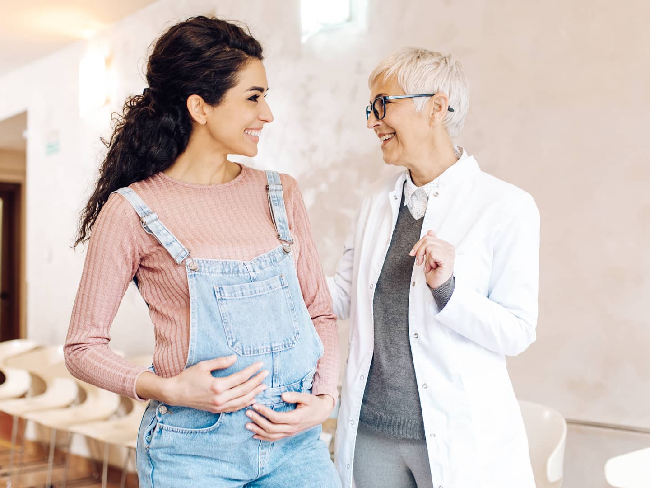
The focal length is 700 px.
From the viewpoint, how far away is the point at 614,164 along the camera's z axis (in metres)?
2.41

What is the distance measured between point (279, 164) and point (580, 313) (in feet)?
5.78

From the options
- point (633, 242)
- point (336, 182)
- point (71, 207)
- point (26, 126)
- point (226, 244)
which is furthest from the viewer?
point (26, 126)

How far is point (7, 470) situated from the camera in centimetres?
498

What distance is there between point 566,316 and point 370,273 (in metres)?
1.10

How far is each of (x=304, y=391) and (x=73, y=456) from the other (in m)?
4.17

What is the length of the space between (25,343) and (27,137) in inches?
66.6

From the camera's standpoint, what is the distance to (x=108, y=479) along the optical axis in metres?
4.56

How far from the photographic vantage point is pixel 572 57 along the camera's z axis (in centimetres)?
251

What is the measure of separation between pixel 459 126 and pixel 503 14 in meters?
1.13

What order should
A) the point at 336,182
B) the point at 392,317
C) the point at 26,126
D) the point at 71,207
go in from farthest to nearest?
the point at 26,126 → the point at 71,207 → the point at 336,182 → the point at 392,317

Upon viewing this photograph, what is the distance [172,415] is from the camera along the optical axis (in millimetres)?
1285

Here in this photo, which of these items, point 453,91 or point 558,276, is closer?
point 453,91

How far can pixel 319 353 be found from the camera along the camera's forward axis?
1405 mm

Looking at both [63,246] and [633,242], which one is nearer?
[633,242]

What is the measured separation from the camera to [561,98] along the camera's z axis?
8.32 ft

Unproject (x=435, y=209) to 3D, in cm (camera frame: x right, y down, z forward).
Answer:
(26, -8, 170)

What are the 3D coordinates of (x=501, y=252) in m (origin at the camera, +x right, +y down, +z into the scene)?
(0.40, 0.02, 1.59)

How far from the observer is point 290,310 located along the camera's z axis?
53.3 inches

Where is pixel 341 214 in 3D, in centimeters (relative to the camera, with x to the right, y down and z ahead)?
(7, -14, 332)

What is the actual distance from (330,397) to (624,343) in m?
1.38

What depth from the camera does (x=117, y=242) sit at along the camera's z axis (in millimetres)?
1307

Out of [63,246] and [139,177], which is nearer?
[139,177]
